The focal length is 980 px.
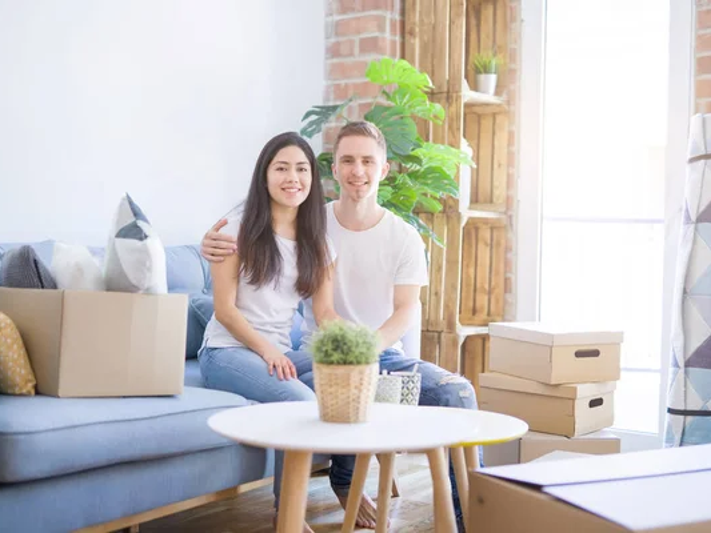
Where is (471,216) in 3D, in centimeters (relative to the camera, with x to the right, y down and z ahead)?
(49, -21, 417)

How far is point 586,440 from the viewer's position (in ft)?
10.2

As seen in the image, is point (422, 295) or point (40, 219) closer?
point (40, 219)

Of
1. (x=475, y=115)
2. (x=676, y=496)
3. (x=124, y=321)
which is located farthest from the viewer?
(x=475, y=115)

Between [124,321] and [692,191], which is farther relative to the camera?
[692,191]

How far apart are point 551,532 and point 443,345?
280cm

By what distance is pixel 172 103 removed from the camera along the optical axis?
3624 millimetres

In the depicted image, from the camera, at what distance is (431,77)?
417 cm

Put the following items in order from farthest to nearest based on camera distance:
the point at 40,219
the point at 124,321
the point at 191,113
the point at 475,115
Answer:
the point at 475,115, the point at 191,113, the point at 40,219, the point at 124,321

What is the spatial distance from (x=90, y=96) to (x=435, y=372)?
4.98ft

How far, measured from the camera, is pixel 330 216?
2.90 m

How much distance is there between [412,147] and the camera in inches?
146

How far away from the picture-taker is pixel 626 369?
4081 mm

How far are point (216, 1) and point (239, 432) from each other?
2.54m

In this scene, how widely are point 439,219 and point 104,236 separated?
1.43m

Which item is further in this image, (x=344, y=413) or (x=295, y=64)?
(x=295, y=64)

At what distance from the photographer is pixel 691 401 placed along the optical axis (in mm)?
3479

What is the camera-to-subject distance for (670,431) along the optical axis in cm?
354

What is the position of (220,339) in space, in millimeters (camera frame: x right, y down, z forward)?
(-361, 195, 2638)

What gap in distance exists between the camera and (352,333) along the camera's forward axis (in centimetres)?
178

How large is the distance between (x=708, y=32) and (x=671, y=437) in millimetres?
1534

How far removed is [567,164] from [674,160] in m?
0.50

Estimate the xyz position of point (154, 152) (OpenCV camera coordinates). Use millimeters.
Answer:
(-724, -410, 3543)
